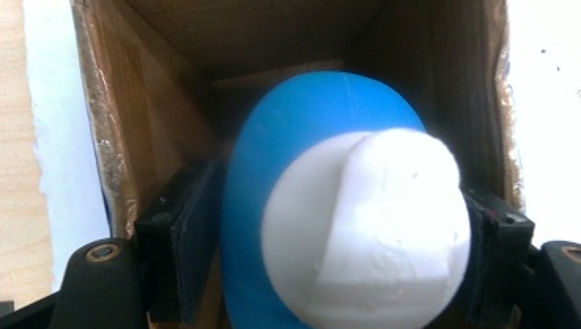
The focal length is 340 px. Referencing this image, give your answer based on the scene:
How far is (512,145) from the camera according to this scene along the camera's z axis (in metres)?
0.09

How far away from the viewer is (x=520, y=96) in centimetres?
24.8

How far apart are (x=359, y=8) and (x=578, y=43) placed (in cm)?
21.4

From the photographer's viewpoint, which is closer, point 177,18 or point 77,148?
point 177,18

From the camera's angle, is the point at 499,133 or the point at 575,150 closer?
the point at 499,133

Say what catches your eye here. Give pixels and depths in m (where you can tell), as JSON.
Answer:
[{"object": "white cap", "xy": [342, 230]}, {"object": "open cardboard box", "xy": [185, 24], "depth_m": 0.112}]

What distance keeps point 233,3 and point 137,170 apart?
2.27 inches

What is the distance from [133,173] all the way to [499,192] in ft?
0.27

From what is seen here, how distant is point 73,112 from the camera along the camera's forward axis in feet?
0.78

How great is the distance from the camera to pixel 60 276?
0.25 m

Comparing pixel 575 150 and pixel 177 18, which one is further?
pixel 575 150

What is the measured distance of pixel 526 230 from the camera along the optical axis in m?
0.07

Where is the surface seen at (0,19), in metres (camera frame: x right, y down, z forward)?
(-0.213, -0.106, 0.242)

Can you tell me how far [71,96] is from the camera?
0.24 meters

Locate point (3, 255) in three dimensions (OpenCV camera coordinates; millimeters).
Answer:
(-216, 69, 251)

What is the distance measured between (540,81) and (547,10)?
2.01 inches

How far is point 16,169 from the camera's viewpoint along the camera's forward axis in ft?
0.81

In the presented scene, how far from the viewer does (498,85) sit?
0.08m
